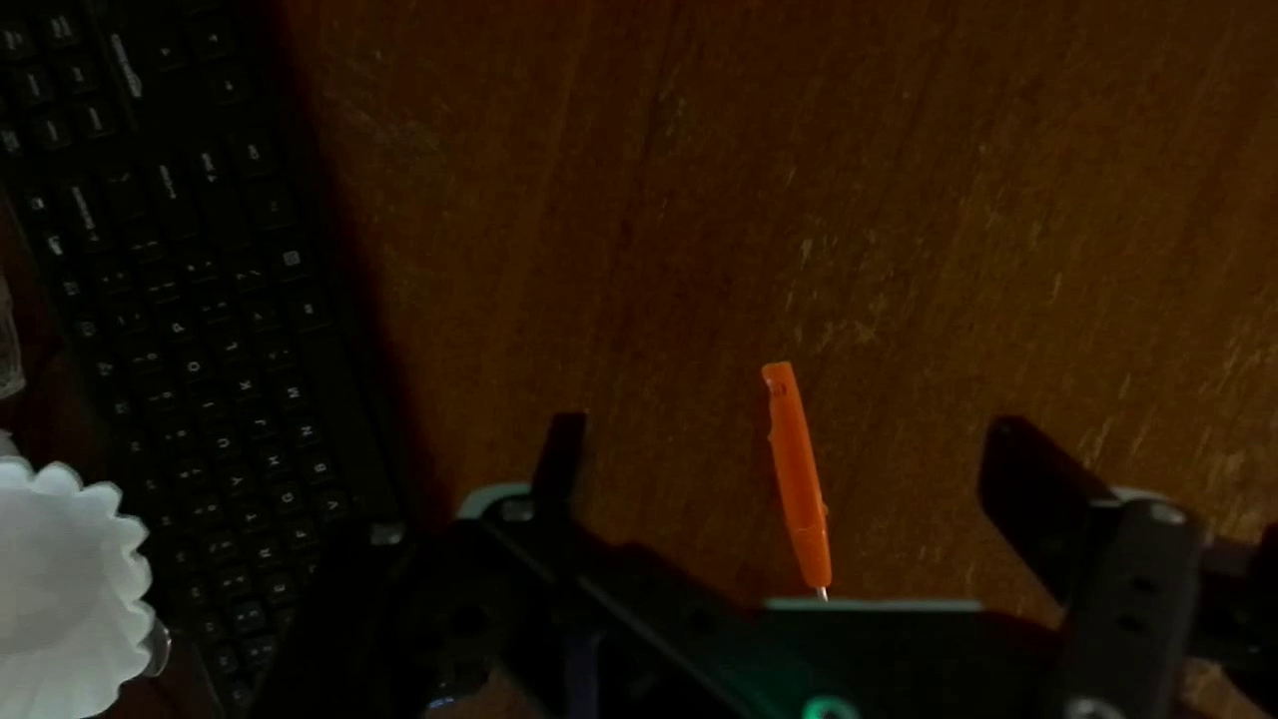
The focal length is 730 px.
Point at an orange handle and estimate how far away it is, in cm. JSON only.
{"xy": [792, 442], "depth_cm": 31.6}
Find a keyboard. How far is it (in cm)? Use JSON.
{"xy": [162, 176], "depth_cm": 32.1}
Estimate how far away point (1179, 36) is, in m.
0.326
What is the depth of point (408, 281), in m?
0.350
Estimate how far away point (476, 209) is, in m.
0.343
